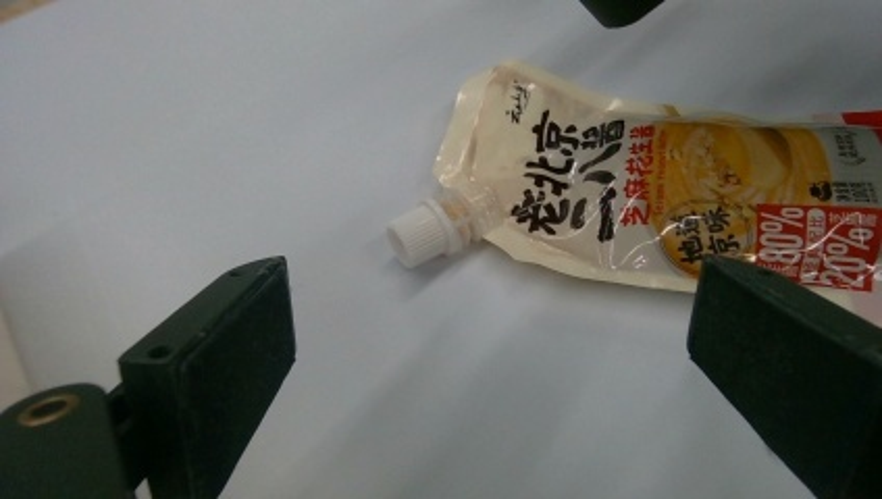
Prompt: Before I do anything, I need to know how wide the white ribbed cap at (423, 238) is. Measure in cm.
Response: about 2.1 cm

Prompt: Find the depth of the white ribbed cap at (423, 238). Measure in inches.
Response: about 5.7 in

